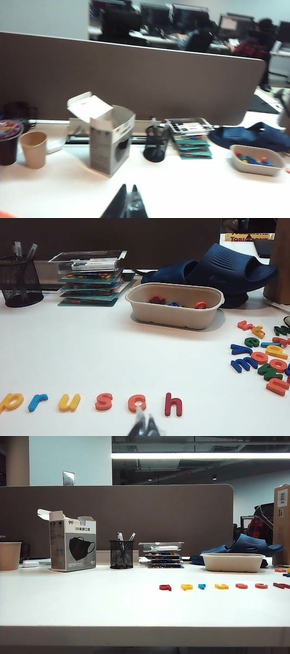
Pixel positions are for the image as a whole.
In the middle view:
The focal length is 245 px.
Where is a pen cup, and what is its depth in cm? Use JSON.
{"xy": [17, 278], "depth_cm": 54.4}
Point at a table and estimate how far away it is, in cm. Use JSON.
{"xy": [73, 360], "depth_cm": 38.3}
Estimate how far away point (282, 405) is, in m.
0.298
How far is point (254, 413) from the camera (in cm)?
28.7
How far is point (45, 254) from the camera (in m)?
0.732
